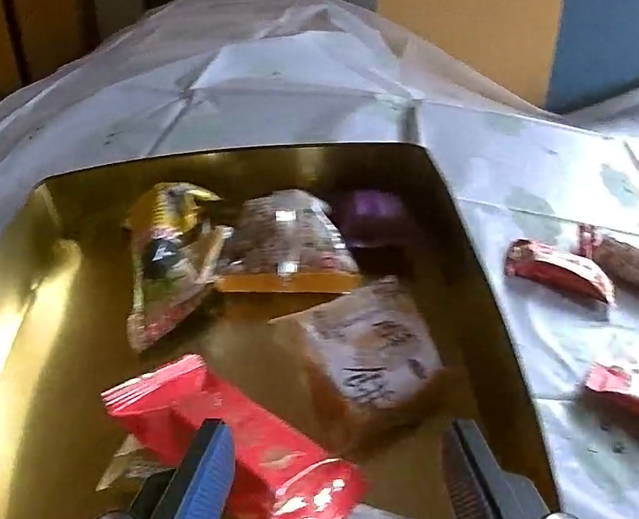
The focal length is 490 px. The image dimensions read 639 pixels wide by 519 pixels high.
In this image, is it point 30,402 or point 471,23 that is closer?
point 30,402

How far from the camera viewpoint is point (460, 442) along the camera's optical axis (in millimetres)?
98

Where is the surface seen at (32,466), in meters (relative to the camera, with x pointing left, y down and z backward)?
(0.148, 0.102, -0.203)

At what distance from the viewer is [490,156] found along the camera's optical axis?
1.331 ft

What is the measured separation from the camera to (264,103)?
47.0 centimetres

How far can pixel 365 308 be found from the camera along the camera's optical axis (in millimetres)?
246

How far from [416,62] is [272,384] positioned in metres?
0.797

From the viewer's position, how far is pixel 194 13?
795mm

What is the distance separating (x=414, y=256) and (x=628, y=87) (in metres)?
0.906

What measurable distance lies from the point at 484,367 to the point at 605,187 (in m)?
0.276

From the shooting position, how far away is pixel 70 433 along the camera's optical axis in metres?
0.219

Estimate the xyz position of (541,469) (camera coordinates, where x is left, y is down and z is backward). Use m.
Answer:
(-0.082, 0.076, -0.155)

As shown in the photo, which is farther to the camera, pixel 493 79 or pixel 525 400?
pixel 493 79

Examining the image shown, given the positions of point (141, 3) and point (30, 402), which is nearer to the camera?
point (30, 402)

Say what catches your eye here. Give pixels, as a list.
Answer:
- red packet [240,454]

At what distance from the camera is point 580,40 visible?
83.7 cm

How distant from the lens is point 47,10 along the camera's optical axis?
1046 millimetres

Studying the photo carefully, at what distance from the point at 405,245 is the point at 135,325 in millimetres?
165
